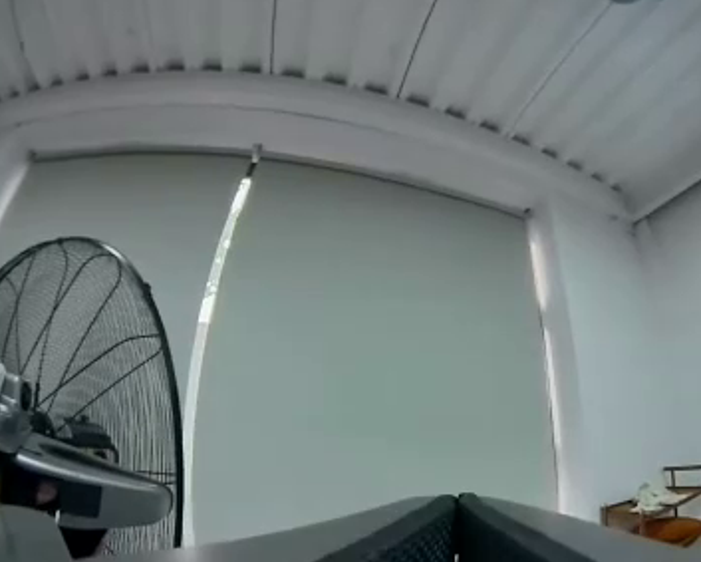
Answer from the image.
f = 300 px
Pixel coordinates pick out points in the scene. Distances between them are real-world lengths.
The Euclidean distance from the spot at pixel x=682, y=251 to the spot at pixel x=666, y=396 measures 1.27 metres.
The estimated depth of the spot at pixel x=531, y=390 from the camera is 1.53 metres.
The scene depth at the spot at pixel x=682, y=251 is 1.54 metres.
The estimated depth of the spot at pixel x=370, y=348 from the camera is 1.59 metres.
